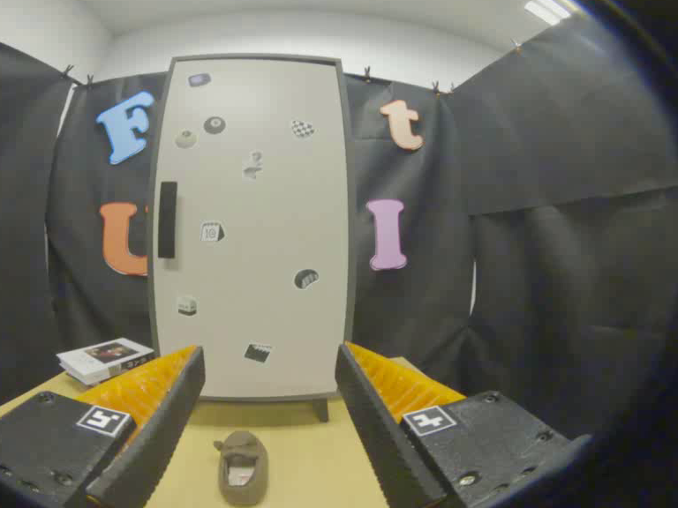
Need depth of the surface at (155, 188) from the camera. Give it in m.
I'd say 0.345 m.
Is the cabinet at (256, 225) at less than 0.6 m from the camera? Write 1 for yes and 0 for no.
1
